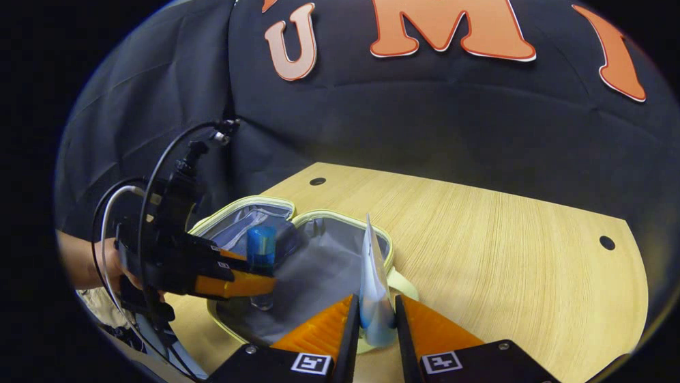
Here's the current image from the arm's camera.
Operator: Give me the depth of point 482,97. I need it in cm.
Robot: 34.9
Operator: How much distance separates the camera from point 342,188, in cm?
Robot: 64.8
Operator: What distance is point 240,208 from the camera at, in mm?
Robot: 510
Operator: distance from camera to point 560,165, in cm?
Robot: 30.0
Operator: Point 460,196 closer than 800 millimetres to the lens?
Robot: Yep
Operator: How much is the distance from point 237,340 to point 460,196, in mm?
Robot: 612
